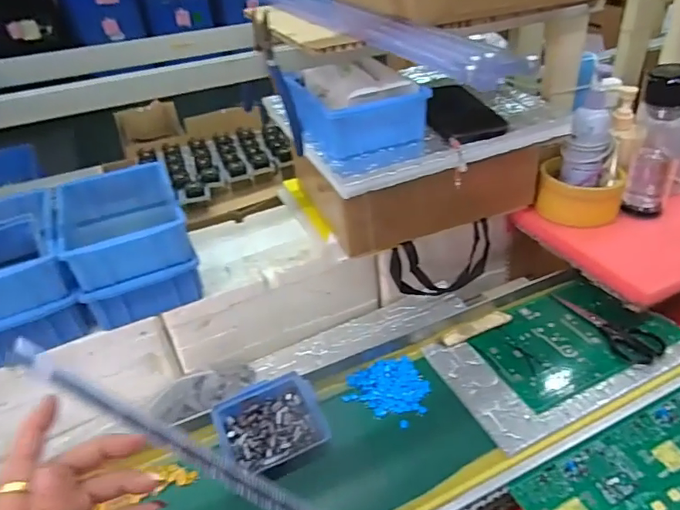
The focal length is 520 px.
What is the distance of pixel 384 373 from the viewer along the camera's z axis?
62.4cm

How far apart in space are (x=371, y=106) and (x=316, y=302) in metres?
0.32

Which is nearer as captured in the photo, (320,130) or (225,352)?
(320,130)

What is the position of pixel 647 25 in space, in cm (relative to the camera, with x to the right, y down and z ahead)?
(53.4, -39.9, 85.1)

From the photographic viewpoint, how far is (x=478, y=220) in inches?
28.88

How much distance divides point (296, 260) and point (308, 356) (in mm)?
137

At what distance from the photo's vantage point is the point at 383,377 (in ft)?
2.03

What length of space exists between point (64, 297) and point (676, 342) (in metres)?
0.72

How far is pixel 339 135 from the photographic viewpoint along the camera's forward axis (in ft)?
1.89

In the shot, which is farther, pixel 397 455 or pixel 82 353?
pixel 82 353

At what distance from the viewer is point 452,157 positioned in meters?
0.59

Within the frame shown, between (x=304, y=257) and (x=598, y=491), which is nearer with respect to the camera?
(x=598, y=491)

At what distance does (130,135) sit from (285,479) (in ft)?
6.42

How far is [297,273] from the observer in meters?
0.70

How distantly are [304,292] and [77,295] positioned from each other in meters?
0.28

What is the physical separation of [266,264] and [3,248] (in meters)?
0.31

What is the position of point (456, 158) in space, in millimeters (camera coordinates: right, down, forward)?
(137, -113, 596)

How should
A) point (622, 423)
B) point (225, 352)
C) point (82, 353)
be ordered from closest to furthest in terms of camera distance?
point (622, 423) → point (82, 353) → point (225, 352)

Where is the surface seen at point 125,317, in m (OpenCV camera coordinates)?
(-0.252, 0.074, 0.642)

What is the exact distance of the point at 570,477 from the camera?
0.51m

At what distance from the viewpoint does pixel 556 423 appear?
535 mm

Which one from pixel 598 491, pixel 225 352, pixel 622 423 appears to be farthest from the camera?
pixel 225 352

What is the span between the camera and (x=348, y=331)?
771mm
